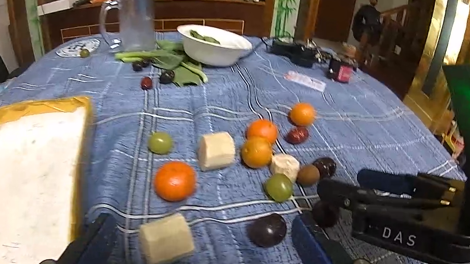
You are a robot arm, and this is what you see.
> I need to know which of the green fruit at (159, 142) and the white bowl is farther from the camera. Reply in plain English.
Comparing the green fruit at (159, 142) with the white bowl, the object at greater depth is the white bowl.
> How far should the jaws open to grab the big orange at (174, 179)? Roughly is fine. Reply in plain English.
The big orange at (174, 179) has a width of 0.04 m.
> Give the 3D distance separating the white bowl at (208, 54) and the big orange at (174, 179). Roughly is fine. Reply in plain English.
From the white bowl at (208, 54) to the big orange at (174, 179) it is 0.30 m.
